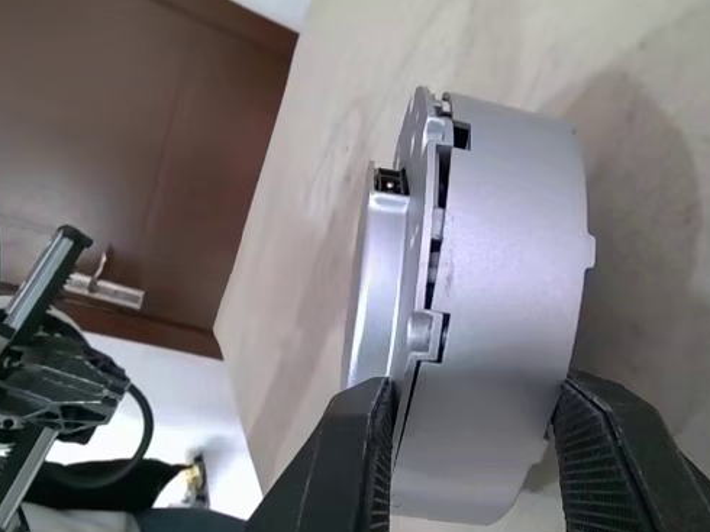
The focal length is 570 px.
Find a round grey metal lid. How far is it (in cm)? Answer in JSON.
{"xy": [477, 245], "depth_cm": 9.0}
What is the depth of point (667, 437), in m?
0.072
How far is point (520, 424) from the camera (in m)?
0.096
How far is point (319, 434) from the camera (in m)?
0.076
